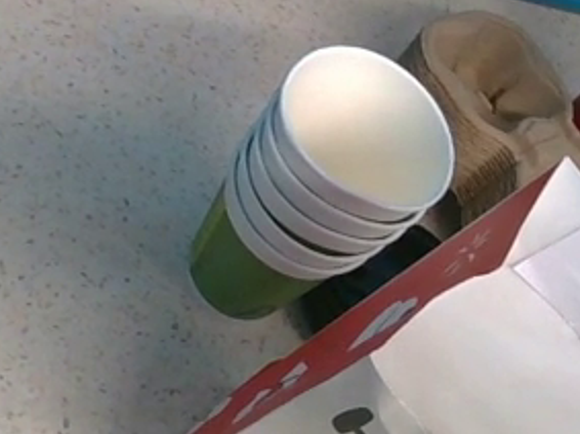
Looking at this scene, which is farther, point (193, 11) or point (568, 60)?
point (568, 60)

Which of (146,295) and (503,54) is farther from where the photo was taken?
(503,54)

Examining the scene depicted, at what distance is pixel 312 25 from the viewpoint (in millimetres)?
640

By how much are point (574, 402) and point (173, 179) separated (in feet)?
0.982

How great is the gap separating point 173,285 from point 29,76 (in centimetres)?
16.6

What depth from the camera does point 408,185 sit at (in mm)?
363

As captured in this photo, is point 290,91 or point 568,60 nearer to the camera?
point 290,91

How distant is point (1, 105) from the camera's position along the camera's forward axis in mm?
483

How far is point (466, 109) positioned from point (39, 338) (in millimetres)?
295

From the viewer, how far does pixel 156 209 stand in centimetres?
49.7

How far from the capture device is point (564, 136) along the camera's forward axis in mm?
544

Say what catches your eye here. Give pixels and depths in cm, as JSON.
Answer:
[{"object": "bag", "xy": [556, 396], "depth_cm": 29.2}]

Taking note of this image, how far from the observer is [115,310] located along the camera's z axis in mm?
452

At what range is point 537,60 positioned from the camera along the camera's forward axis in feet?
1.877

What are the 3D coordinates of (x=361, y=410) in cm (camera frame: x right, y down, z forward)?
(1.7, 4.7, 19.5)

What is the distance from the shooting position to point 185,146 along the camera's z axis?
0.529 metres

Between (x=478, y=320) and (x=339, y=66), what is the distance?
5.68 inches

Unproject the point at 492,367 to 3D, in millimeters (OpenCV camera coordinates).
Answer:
(74, 55, 301)
